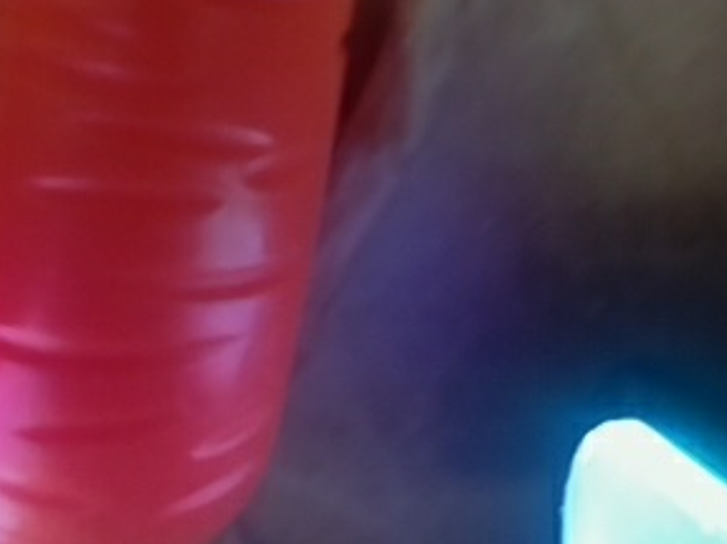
**Question:** Can you tell how far the spot at (363, 507) is from the camera? Round it.
**Answer:** 4 inches

**Question:** I want to know how far the spot at (388, 102) is from the camera. Round it.
**Answer:** 3 inches

**Question:** Estimate the distance from the camera to the carrot at (148, 64). Round it.
**Answer:** 2 inches

